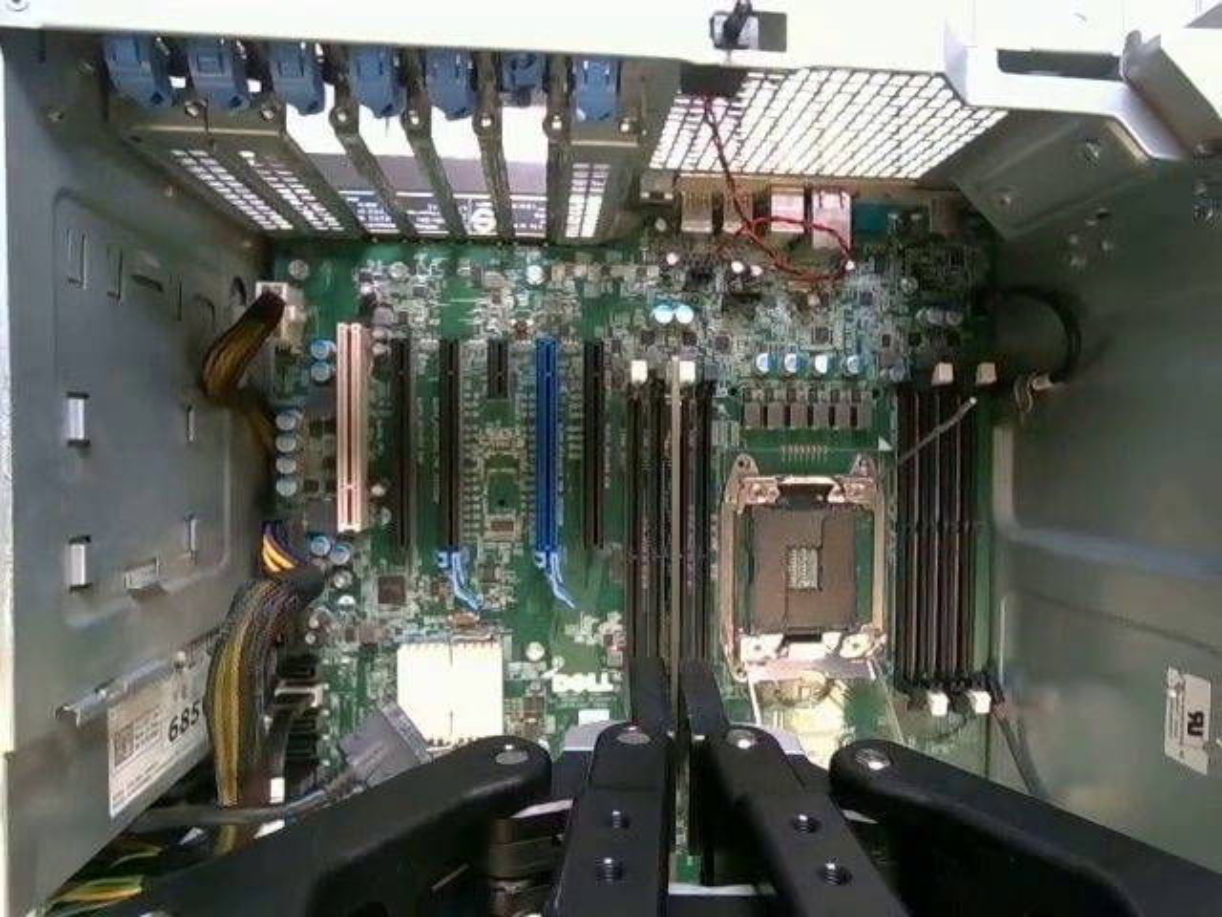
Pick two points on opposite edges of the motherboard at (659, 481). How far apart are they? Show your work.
Physical span ≈ 27.8 cm
Endpoints: (273, 484), (894, 480)
Span in pixels = √((894 - 273)² + (484 - 480)²) = 621 px
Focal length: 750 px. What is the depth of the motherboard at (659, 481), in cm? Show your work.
Depth = focal length × physical span / span in pixels = 750 × 27.8 / 621 = 33.6 cm
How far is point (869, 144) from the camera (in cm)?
26.9
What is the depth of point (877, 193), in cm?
32.4
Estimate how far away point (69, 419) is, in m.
0.197
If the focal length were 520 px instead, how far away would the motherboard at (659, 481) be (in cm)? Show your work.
Depth = focal length × physical span / span in pixels = 520 × 27.8 / 621 = 23.3 cm
